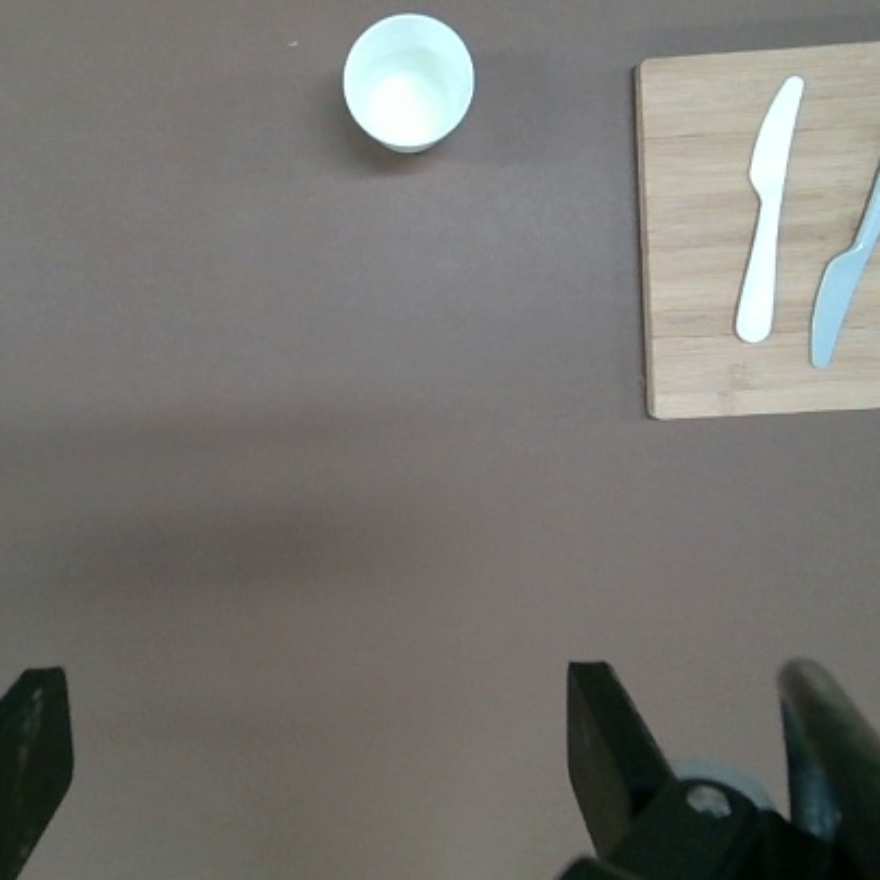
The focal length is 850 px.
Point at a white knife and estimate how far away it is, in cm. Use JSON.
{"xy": [776, 131], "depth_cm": 55.0}
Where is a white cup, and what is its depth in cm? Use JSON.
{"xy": [408, 70], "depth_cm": 52.6}
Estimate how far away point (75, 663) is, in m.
0.617
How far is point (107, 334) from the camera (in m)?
0.596
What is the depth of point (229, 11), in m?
0.575
